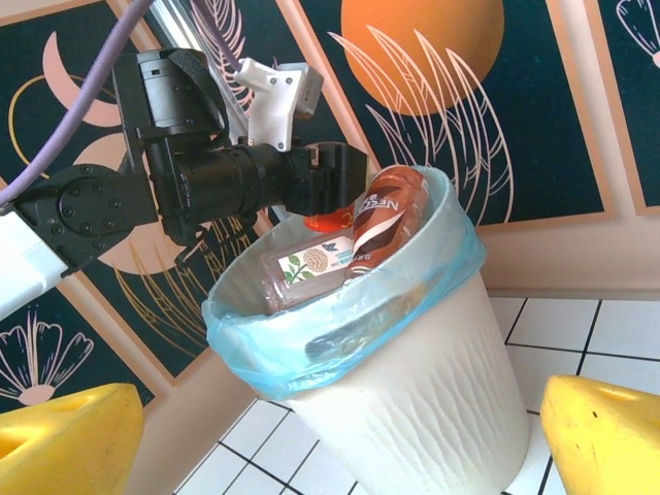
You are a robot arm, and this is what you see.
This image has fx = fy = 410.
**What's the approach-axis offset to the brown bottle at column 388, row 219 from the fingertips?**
9.7 inches

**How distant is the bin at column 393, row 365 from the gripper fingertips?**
8.9 inches

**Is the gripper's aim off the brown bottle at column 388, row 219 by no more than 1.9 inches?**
no

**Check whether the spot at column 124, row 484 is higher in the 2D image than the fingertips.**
no

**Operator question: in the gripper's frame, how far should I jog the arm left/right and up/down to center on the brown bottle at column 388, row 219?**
right 1.8 inches and down 2.1 inches

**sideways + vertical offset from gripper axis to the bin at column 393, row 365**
right 1.8 inches and down 5.6 inches

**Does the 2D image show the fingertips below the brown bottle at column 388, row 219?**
yes

